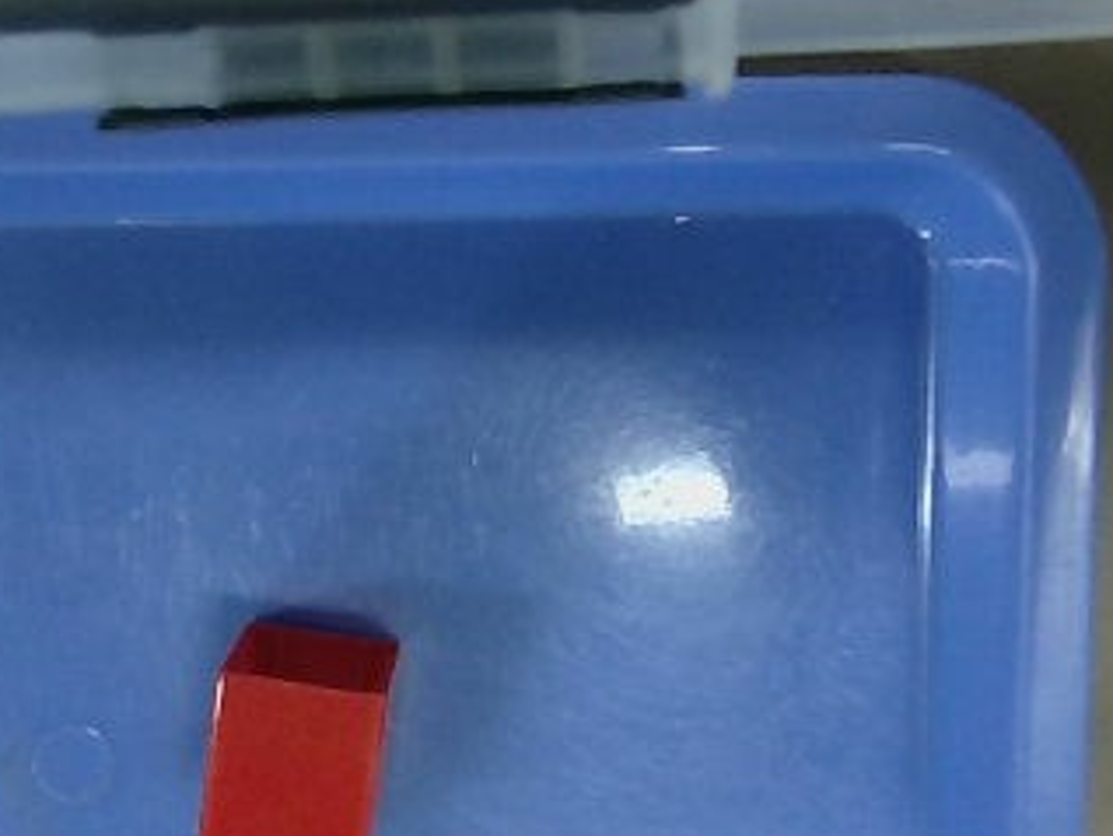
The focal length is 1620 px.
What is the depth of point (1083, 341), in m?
0.29
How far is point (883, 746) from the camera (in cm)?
33.2
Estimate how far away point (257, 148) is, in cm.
29.1
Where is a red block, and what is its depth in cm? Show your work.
Pixel: (295, 760)
Edges: (208, 778), (375, 800)
Size in pixels = √((375 - 208)² + (800 - 778)²) = 168 px
Actual size ≈ 3.1 cm
Distance = focal length × actual size / size in pixels = 1620 × 3.1 / 168 = 29.9 cm
